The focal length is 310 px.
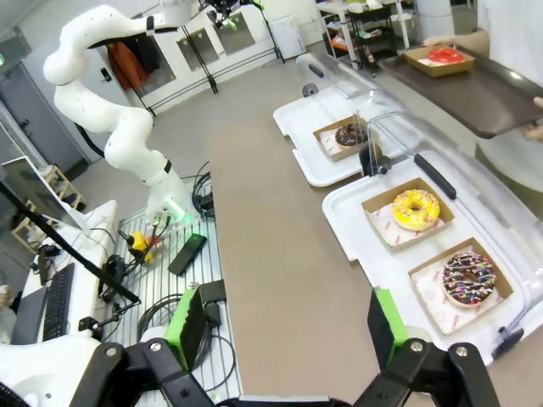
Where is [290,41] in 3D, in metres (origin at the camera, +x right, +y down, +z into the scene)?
(0.255, -2.315, 3.773)

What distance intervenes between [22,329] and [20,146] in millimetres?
3682

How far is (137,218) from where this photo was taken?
118.2cm

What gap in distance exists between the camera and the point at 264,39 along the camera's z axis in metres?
3.839

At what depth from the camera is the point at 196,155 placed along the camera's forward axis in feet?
9.418

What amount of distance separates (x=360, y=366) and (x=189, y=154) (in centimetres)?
281.2

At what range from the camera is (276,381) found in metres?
0.453

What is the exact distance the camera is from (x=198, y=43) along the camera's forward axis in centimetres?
364.9

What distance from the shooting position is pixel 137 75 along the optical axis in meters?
3.545

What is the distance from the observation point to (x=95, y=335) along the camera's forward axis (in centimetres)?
77.1

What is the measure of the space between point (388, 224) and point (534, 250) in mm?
322

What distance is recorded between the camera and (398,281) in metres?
0.488

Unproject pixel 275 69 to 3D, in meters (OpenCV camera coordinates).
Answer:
(0.044, -1.853, 3.757)

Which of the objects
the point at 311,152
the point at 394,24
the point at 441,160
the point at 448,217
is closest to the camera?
the point at 441,160

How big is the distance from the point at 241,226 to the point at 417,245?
0.402 meters

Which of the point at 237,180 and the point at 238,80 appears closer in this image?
the point at 237,180

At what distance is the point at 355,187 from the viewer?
0.647m

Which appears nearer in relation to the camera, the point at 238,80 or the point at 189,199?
the point at 189,199

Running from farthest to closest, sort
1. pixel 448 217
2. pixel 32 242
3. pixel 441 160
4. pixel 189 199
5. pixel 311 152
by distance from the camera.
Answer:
pixel 32 242 → pixel 189 199 → pixel 311 152 → pixel 448 217 → pixel 441 160

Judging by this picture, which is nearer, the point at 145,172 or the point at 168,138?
the point at 145,172

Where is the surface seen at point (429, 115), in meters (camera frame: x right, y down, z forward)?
(1.237, -0.737, 2.111)

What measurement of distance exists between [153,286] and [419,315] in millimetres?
782

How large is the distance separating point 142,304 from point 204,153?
2.134 meters
